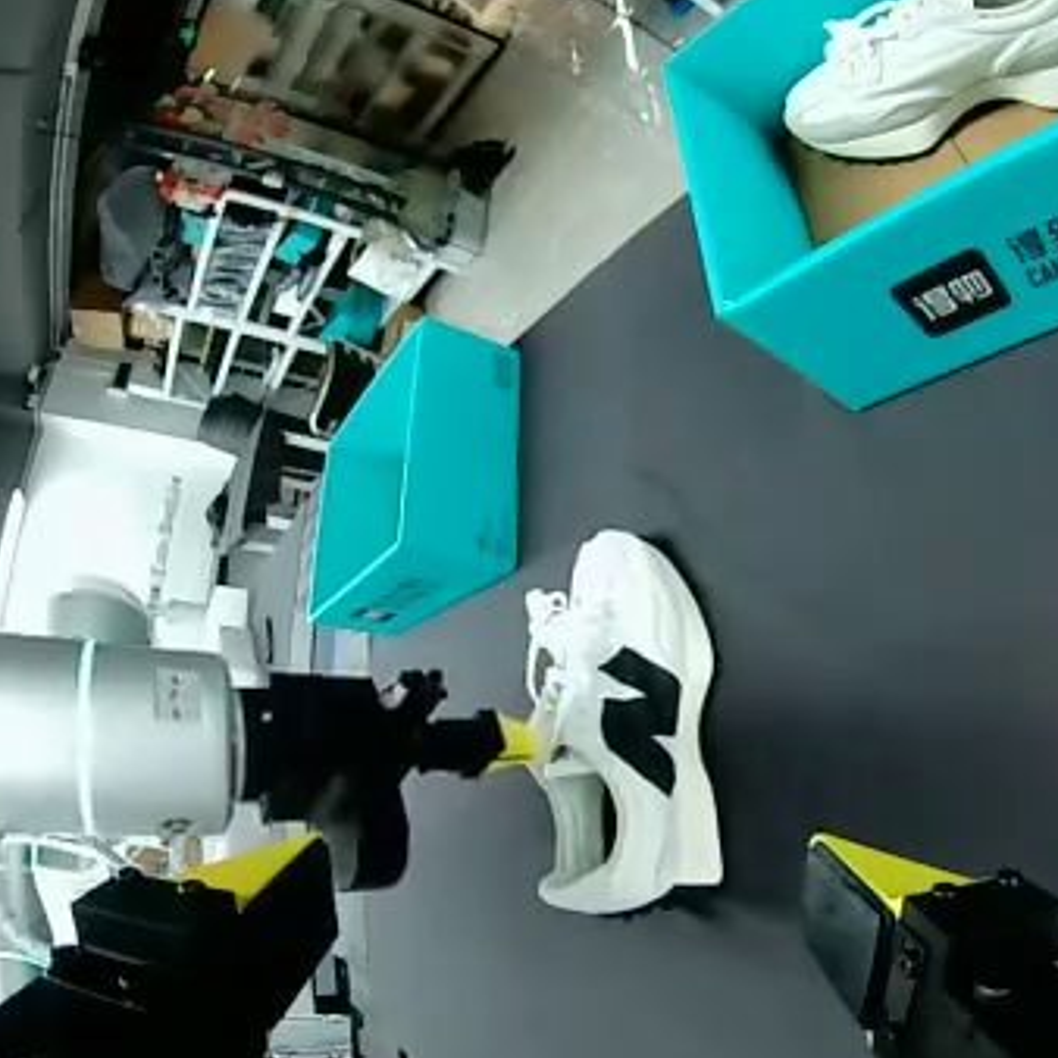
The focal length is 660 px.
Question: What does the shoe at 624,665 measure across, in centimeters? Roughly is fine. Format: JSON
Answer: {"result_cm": 11}

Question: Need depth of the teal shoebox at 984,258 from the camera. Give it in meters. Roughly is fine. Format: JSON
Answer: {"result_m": 0.24}

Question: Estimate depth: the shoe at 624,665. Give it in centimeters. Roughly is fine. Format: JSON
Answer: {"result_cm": 45}

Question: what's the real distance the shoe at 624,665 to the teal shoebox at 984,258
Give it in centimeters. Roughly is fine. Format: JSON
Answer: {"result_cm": 34}

